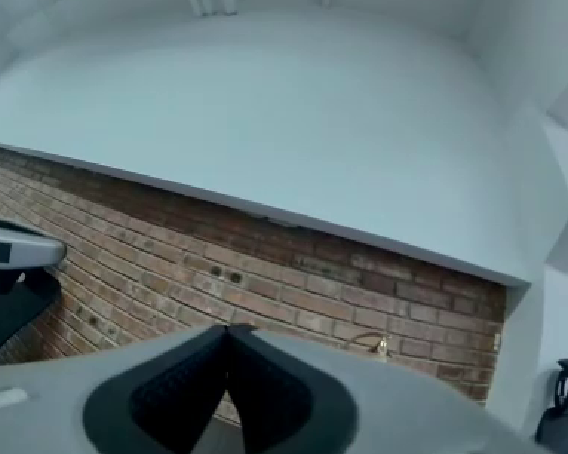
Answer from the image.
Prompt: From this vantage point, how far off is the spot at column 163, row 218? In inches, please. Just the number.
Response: 31.5

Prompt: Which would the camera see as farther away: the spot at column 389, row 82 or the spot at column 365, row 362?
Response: spot at column 389, row 82

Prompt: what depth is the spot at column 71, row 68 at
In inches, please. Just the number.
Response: 39.6

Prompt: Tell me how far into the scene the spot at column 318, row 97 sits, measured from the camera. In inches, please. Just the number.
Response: 34.7

